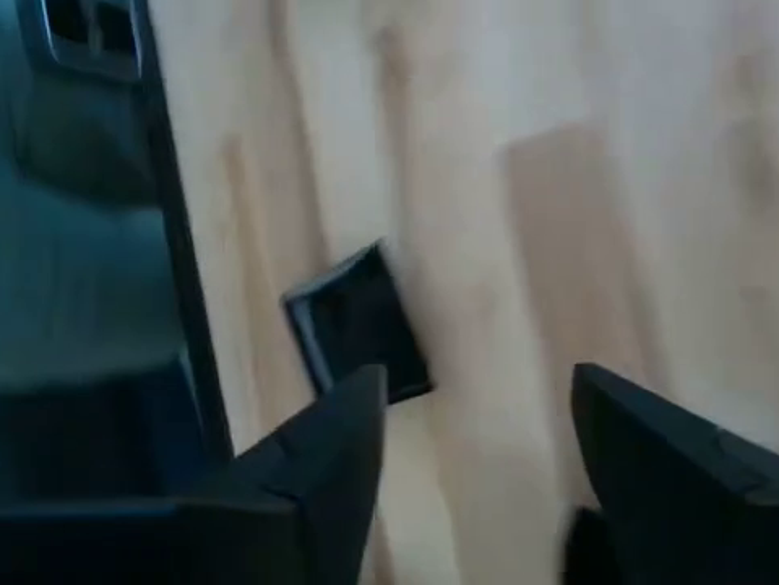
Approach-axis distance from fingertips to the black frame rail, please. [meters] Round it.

around 0.19 metres

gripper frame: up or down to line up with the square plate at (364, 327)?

down

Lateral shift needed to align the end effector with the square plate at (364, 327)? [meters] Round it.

0.04 metres left

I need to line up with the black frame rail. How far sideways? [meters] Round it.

0.16 metres left

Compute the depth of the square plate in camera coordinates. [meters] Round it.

around 0.23 metres

